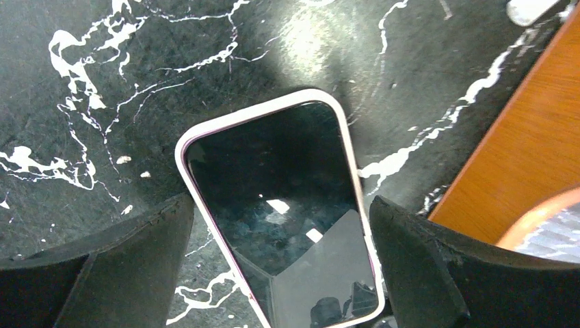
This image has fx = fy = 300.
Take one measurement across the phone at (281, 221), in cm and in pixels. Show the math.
Physical size ≈ 7.5 cm
Opposite edges: (218, 242), (362, 196)
Size in the image = √((362 - 218)² + (242 - 196)²) = 151 px
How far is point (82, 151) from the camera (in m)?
0.134
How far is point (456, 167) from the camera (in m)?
0.155
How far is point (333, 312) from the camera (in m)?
0.183
